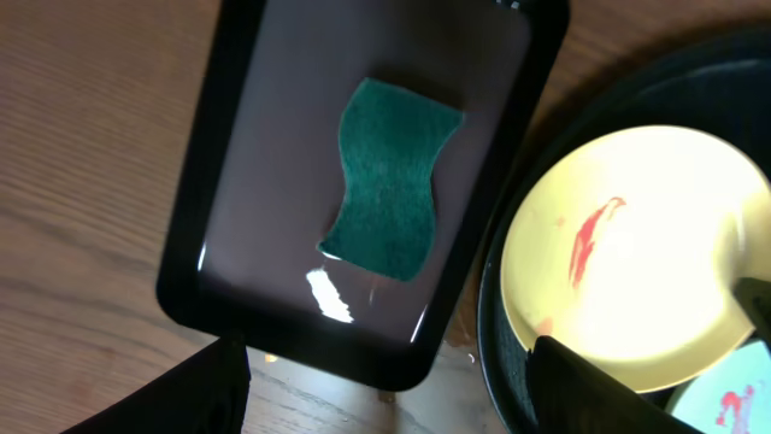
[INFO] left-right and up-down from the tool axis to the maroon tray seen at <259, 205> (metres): left: 0.09 and down: 0.04
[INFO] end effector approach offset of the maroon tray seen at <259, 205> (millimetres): 182
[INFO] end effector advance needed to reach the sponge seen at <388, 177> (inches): 6
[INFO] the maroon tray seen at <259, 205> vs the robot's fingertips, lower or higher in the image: higher
